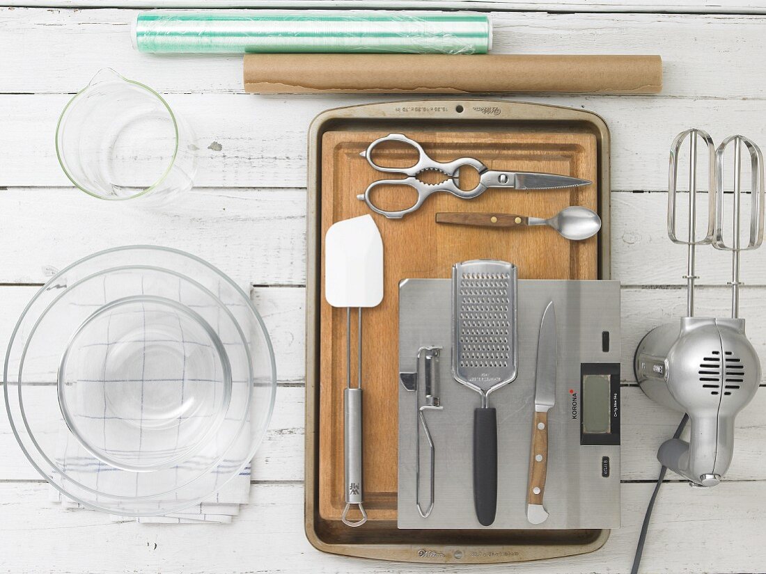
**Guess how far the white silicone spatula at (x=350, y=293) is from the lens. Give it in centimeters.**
68.4 cm

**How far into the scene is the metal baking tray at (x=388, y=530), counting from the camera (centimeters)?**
70.8 cm

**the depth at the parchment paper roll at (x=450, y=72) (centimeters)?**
69.2 cm

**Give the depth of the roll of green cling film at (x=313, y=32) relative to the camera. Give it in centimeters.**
69.0 cm

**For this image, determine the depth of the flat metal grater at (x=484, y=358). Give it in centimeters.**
66.5 cm

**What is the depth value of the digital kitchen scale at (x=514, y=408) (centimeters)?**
66.7 cm

